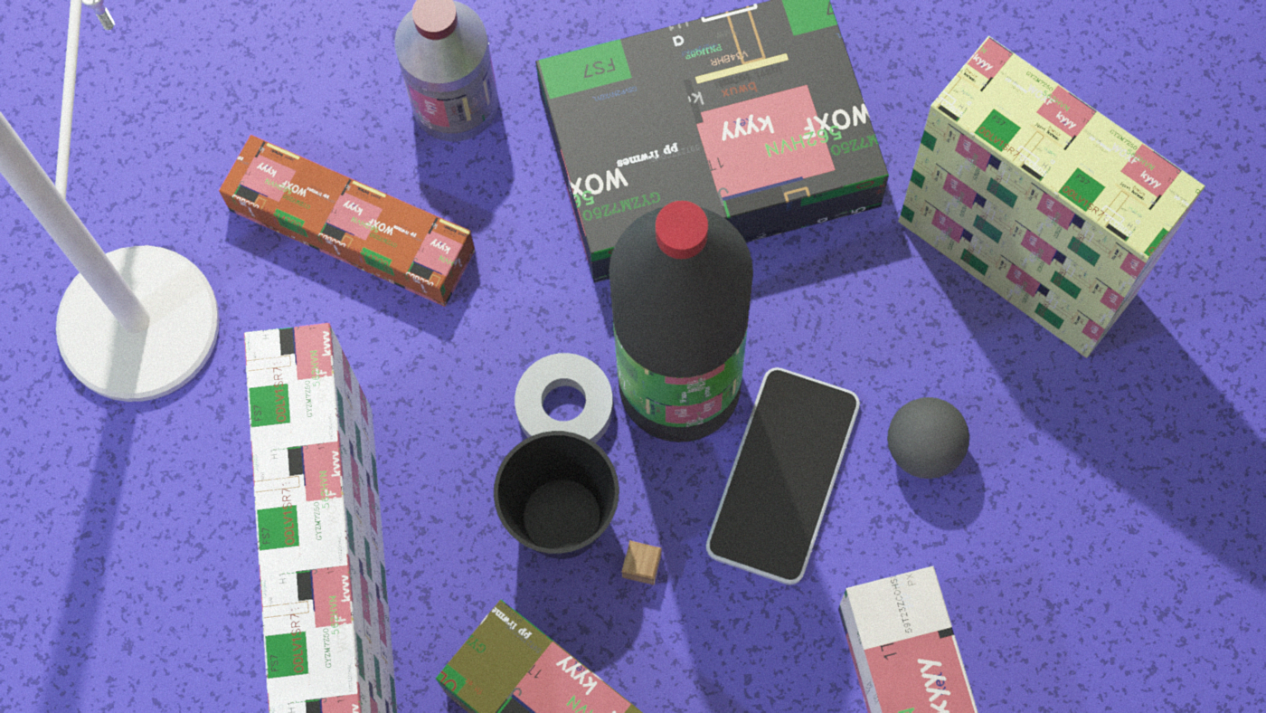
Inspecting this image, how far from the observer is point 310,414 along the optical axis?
1288mm

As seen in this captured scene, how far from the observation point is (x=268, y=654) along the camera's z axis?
1243 mm

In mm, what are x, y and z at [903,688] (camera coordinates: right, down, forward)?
(176, 215, 1352)

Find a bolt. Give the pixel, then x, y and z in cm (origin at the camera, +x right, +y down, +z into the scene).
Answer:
[100,13], at (-35.2, -22.7, 137.8)

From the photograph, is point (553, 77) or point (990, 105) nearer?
point (990, 105)

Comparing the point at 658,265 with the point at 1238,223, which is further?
the point at 1238,223

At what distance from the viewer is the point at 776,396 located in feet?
4.861

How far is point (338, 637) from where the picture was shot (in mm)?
1246

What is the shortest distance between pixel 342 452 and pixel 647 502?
0.262 m

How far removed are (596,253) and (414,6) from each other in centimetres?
21.1

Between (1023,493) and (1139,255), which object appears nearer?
(1139,255)

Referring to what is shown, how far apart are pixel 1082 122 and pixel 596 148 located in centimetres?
34.9

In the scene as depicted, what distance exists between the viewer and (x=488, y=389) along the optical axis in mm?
1496

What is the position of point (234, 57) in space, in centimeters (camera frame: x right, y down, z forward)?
(-30.1, -22.6, 157.9)

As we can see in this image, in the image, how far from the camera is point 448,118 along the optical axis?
1.516 m

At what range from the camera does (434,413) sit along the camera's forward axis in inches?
58.69

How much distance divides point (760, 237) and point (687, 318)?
28.9cm

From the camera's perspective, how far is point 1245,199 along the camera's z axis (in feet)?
5.018
